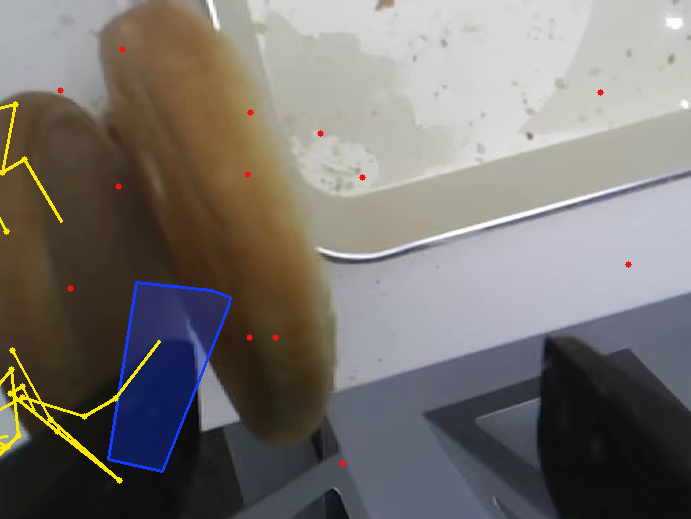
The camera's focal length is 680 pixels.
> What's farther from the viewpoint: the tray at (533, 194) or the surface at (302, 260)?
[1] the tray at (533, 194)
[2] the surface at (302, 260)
[1]
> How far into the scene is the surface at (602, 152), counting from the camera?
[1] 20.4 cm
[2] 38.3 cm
[1]
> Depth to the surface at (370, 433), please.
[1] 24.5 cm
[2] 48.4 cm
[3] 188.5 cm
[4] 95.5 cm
[2]
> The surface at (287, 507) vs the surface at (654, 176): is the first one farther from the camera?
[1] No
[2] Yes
[2]
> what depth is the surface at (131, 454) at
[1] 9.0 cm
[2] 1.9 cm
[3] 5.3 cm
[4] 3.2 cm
[1]
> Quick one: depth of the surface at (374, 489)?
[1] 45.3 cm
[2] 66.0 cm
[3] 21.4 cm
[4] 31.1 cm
[1]
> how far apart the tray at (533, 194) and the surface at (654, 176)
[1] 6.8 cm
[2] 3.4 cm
[2]
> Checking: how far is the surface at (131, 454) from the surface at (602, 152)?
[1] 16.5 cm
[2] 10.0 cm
[1]
